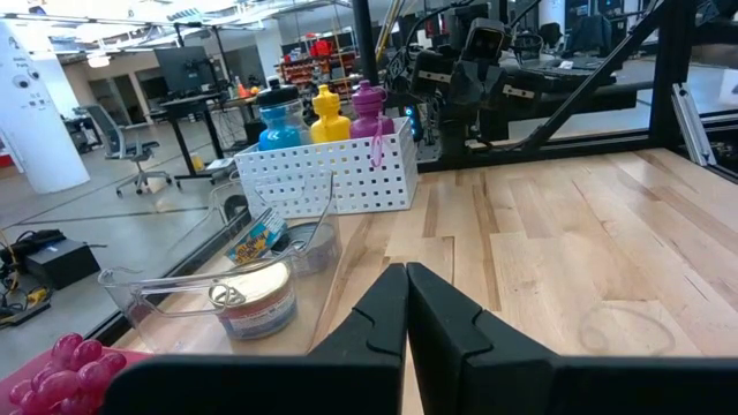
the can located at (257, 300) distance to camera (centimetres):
35
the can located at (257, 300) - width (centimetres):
7
